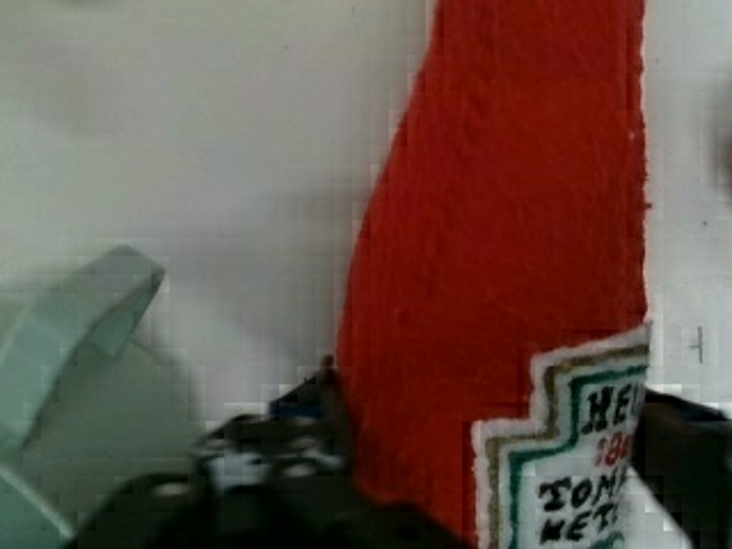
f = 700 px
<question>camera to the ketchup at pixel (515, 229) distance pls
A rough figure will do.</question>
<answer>Approximately 0.16 m</answer>
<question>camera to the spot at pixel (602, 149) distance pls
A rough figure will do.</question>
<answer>Approximately 0.16 m</answer>
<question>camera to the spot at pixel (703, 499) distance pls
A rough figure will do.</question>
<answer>Approximately 0.13 m</answer>
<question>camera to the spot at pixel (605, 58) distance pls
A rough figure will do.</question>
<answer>Approximately 0.16 m</answer>
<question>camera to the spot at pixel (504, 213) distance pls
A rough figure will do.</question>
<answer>Approximately 0.16 m</answer>
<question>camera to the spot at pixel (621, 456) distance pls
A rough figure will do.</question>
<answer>Approximately 0.15 m</answer>
